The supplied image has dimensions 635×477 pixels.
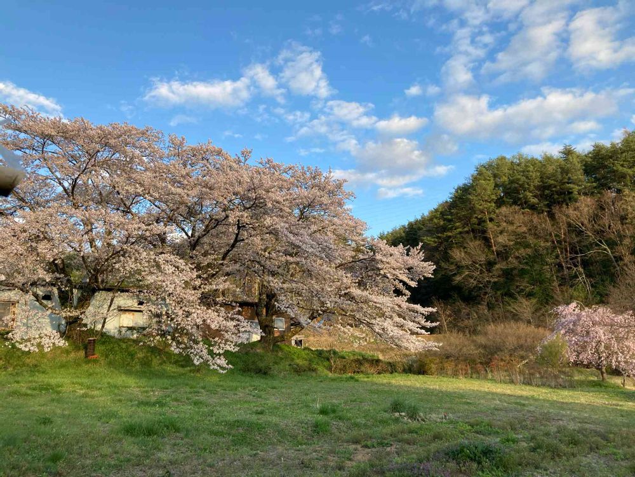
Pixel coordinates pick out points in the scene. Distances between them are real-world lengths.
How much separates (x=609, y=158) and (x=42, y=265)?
43.1m

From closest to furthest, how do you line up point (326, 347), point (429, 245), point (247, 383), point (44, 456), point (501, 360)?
point (44, 456)
point (247, 383)
point (501, 360)
point (326, 347)
point (429, 245)

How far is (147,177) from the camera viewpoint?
15.8m

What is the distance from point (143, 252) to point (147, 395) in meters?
5.42

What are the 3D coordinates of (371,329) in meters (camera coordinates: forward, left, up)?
(19.42, -2.51, -4.21)

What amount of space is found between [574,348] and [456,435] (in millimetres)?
17544

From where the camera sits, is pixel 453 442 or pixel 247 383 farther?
pixel 247 383

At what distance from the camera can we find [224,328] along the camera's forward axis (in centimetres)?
1609

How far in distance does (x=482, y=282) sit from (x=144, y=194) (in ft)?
108

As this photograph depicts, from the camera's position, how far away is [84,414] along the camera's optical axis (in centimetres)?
835

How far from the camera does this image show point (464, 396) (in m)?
13.9

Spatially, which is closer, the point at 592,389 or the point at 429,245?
the point at 592,389

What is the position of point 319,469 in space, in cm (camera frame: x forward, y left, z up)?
(534, -2, -293)

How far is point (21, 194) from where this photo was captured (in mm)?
15719

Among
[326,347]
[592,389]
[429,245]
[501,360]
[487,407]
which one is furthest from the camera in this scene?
[429,245]

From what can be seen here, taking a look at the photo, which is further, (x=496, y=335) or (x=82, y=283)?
(x=496, y=335)

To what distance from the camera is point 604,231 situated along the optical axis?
34.6 m

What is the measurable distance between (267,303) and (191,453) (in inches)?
595

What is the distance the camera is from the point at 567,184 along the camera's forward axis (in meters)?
38.8

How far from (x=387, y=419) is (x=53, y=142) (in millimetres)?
15294

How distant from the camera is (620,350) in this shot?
2022 cm

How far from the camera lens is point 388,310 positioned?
19281 millimetres

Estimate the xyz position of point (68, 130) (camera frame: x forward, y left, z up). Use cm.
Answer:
(1540, 910, 394)
